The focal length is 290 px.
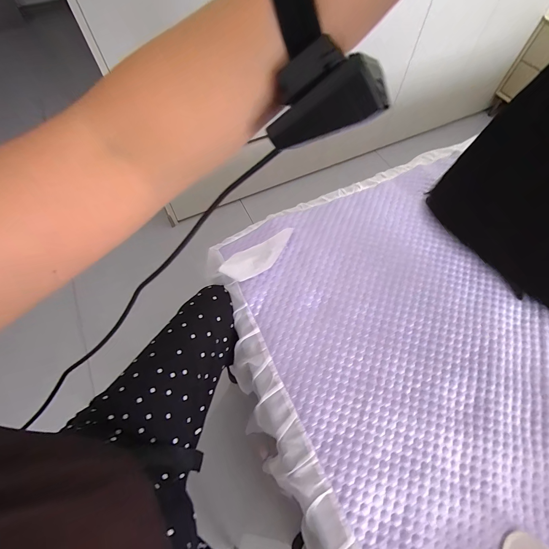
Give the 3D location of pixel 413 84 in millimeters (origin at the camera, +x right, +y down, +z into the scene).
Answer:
(645, -879, 1364)

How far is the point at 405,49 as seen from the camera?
116.2 cm

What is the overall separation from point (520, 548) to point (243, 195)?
145.6cm

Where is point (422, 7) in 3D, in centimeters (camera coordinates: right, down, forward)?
(52.2, -93.9, 103.8)

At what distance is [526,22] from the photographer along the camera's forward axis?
1.208 metres

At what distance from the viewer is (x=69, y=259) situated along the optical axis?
19.2 centimetres

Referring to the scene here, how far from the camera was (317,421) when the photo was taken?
529 millimetres

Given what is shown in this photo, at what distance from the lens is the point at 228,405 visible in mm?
1780

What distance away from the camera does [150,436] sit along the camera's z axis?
1.573 ft

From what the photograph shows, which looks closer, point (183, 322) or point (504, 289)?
point (183, 322)

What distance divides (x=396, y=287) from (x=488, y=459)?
0.344m

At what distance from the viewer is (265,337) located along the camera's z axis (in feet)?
2.005

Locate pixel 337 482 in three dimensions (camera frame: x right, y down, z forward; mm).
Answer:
(104, 345, 489)

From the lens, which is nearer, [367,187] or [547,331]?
[547,331]

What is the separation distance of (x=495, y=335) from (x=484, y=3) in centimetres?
132.6

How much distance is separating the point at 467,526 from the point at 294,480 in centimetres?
27.6

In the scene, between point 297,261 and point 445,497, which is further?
point 297,261

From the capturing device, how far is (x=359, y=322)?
0.618 meters

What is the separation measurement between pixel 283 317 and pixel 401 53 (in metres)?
1.218

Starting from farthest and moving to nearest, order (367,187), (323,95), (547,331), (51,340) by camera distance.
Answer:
(367,187) > (547,331) > (51,340) > (323,95)

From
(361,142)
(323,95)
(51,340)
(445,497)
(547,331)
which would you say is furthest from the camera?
(361,142)

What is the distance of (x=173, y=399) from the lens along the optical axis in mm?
521

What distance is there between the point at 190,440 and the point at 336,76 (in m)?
0.582
